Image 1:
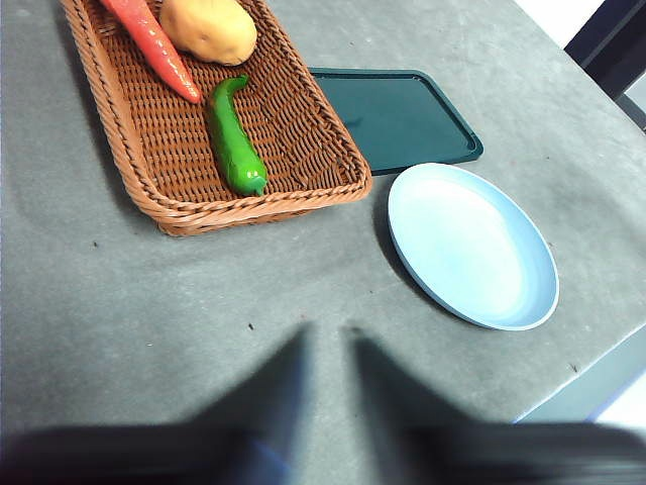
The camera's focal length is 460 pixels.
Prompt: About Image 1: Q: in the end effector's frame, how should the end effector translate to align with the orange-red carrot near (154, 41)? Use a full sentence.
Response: Move 5.8 inches to the left and 3.7 inches up to align with the orange-red carrot near (154, 41).

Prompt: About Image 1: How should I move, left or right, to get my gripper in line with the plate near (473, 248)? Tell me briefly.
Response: Hmm, right.

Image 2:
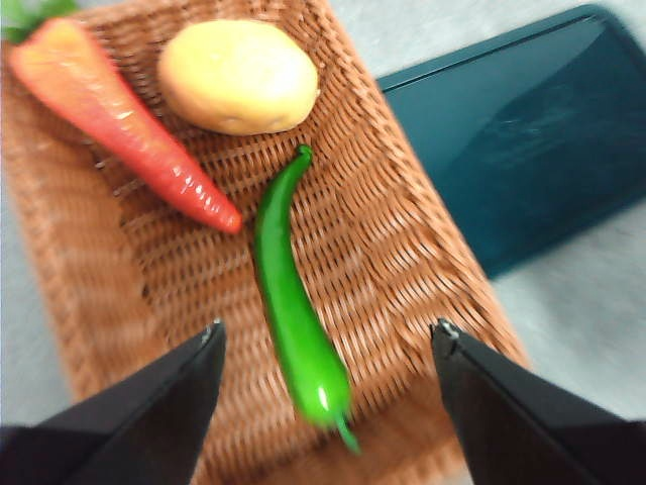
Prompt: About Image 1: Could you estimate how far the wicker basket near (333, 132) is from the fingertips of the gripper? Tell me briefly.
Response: 11.8 inches, roughly.

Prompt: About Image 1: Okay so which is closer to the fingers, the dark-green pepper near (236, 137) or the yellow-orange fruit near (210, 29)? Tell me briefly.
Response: The dark-green pepper, it's closer.

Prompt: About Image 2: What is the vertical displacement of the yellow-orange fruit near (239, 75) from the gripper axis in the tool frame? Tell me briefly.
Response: Go 2.7 inches up.

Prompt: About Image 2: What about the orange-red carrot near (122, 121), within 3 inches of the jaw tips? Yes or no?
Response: no

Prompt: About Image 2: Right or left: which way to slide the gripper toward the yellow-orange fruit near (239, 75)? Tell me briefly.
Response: Looks like left.

